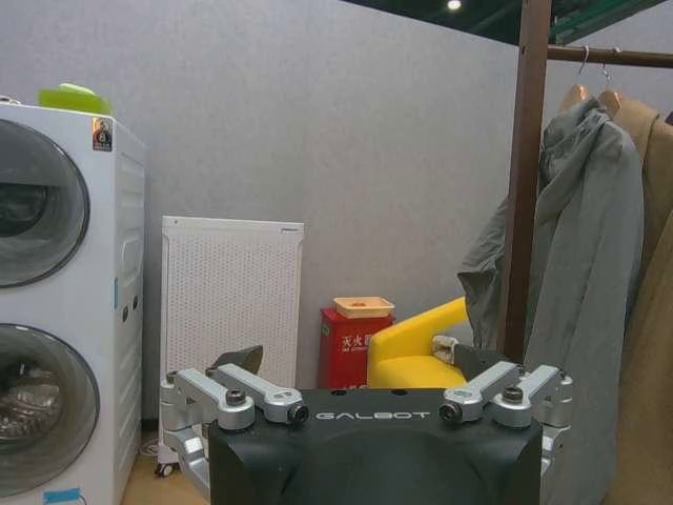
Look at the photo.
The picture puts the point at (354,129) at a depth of 2.2 m.
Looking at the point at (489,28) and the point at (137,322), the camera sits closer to the point at (137,322).
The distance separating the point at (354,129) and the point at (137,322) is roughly 1.4 m.
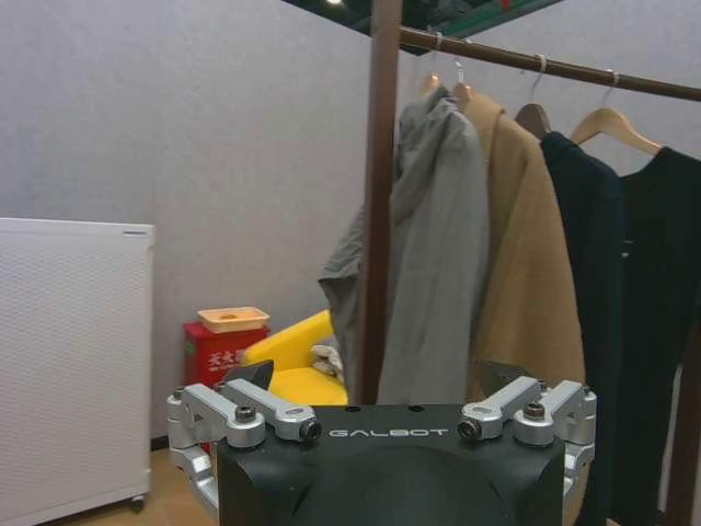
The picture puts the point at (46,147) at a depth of 1.7 m.
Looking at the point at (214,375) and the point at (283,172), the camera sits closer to the point at (214,375).
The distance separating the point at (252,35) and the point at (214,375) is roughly 1.6 m.
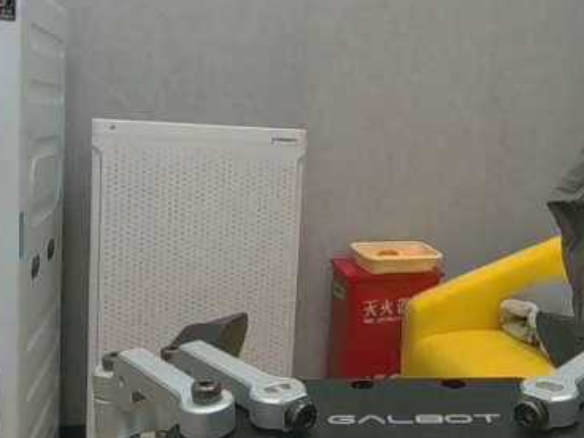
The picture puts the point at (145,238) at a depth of 1.7 m.
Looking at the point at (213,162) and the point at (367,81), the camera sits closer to the point at (213,162).
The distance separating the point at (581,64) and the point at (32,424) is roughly 2.3 m.
